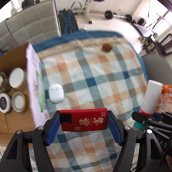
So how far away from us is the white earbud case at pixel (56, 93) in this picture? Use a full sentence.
Seen from the camera, the white earbud case at pixel (56, 93) lies at a depth of 23.4cm.
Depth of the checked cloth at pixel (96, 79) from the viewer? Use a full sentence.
In camera coordinates, the checked cloth at pixel (96, 79) has a depth of 26.9cm.
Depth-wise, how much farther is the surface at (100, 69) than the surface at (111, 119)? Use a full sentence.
Compared with the surface at (111, 119), the surface at (100, 69) is farther from the lens by 19.0cm.
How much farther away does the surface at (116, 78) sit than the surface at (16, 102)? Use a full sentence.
The depth gap between the surface at (16, 102) and the farther surface at (116, 78) is 8.8cm.
